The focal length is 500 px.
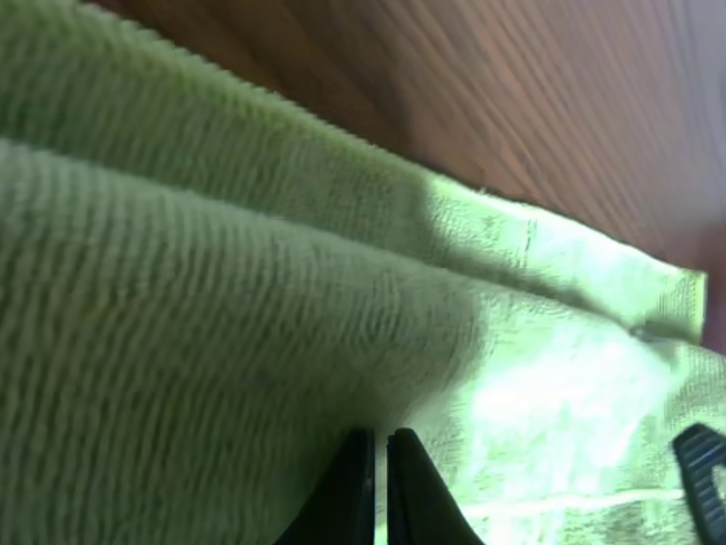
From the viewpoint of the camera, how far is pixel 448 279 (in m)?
0.122

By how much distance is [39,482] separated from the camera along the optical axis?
69 millimetres

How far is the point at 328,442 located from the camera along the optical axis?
9.9 cm

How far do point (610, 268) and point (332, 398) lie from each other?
14.9 cm

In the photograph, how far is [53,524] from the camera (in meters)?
0.071

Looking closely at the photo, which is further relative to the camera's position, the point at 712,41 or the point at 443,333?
the point at 712,41

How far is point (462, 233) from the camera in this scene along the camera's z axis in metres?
0.129

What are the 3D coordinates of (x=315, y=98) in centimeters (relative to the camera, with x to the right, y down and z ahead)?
(-0.9, -3.4, 9.7)

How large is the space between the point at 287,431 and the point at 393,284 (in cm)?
3.6

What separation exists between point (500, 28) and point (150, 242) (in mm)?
111

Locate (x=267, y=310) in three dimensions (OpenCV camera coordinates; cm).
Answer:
(-1.6, 0.6, 8.6)

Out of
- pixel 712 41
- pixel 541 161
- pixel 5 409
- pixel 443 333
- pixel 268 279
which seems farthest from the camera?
pixel 712 41

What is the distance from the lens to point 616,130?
7.67 inches

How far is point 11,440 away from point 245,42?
7.0cm

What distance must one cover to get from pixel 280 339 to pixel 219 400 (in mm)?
14

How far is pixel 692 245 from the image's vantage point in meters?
0.284

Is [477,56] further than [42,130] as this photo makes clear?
Yes

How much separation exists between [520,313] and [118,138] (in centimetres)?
10.9

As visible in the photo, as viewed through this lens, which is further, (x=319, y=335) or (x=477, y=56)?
(x=477, y=56)

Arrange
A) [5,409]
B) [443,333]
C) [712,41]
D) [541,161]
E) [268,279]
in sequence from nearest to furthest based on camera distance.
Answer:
1. [5,409]
2. [268,279]
3. [443,333]
4. [541,161]
5. [712,41]

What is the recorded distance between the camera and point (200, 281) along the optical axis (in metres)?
0.079

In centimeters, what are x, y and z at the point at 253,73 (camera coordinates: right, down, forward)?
(-1.9, -3.5, 8.8)

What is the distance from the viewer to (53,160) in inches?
2.68
